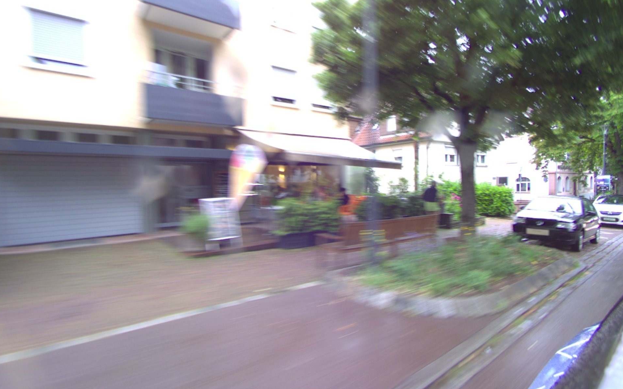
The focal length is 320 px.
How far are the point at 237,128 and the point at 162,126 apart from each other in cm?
234

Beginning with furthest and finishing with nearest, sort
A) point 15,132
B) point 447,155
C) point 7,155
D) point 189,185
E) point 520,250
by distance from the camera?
point 447,155 → point 189,185 → point 15,132 → point 7,155 → point 520,250

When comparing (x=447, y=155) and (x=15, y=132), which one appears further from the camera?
(x=447, y=155)

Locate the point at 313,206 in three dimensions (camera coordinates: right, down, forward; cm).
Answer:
(4, 30, 849)

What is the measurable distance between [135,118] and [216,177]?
285 centimetres

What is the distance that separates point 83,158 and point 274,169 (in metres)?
11.0

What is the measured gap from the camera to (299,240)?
25.7 ft

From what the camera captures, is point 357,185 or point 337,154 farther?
point 357,185

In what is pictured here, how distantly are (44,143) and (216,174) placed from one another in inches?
180

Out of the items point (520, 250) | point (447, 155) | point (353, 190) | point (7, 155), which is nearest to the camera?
point (520, 250)

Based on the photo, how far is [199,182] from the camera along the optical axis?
11.3 metres

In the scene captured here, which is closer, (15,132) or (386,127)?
(15,132)

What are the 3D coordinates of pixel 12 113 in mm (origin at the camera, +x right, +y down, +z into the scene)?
(-7001, -1815, 7493)

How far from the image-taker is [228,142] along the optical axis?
42.0ft

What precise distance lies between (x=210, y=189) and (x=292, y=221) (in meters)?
4.83

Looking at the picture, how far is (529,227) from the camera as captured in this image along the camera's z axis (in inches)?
345

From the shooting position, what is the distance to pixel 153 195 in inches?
398

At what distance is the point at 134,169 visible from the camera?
9.29 metres

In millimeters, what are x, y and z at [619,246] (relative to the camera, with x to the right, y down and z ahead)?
(8696, 1421, 9294)

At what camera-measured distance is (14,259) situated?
20.4 ft

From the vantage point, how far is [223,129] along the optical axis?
10765 millimetres

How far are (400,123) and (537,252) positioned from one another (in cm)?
540

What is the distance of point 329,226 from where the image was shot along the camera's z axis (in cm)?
843
